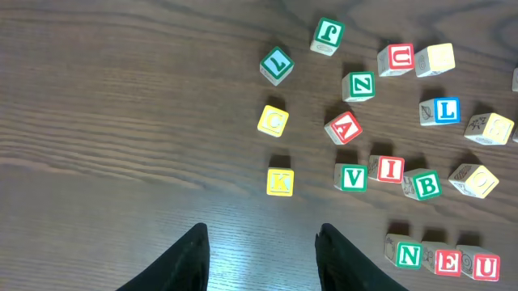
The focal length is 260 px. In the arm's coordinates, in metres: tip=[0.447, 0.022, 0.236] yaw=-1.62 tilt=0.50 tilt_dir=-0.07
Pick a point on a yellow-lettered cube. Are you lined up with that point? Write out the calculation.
Yellow-lettered cube: pixel (273, 117)
Spot straight below the gripper: (256, 180)
Error right in the picture ≈ 0.019 m
Error up in the picture ≈ 0.076 m
Picture right, in the arm's axes = (cos(yaw), sin(yaw)) = (cos(-1.62), sin(-1.62)) = (-0.049, -0.999)
Picture up, in the arm's axes = (-sin(yaw), cos(yaw)) = (0.999, -0.049)
Move = error right · picture right + error up · picture up = 0.019 · (-0.049, -0.999) + 0.076 · (0.999, -0.049) = (0.075, -0.023) m
Goal = tip + move = (0.447, 0.022) + (0.075, -0.023) = (0.522, -0.001) m
Distance to move = √(0.075² + (-0.023)²) = 0.078 m
Lined up (within 0.02 m)? 0.078 ≥ 0.02, so no
